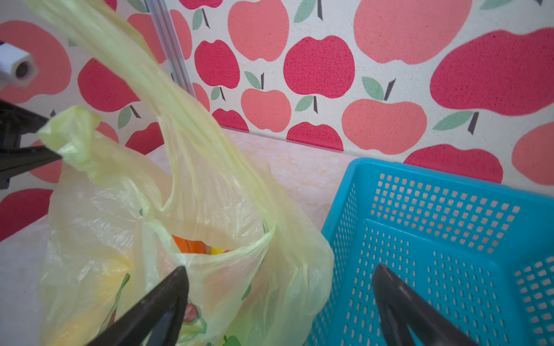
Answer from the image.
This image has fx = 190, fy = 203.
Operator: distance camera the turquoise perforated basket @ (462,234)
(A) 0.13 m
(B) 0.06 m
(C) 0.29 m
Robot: (C) 0.29 m
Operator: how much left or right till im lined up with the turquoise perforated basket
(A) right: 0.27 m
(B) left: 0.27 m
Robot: (A) right: 0.27 m
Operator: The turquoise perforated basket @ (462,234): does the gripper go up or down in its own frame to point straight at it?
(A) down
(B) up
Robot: (A) down
